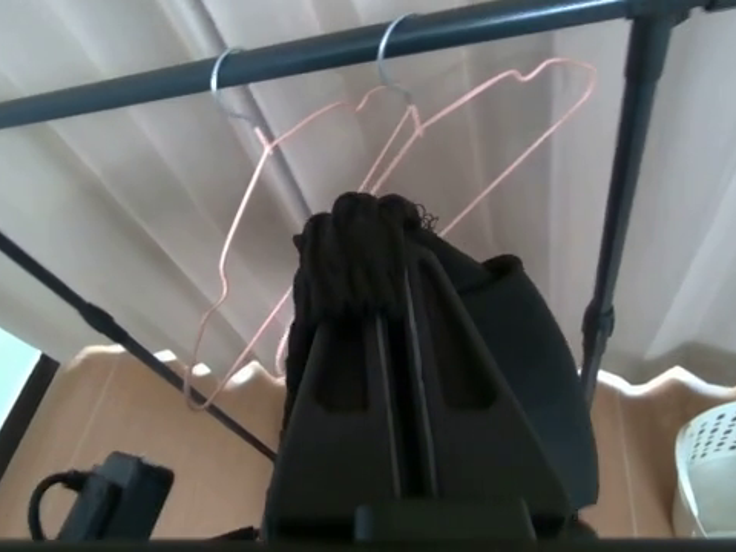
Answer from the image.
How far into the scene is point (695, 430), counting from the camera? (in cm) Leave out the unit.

93.5

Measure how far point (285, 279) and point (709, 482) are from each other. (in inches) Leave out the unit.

41.2

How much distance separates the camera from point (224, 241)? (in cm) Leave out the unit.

97.8

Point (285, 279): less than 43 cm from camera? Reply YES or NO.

NO

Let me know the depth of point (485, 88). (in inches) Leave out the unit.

24.9

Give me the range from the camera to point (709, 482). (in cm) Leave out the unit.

112.7

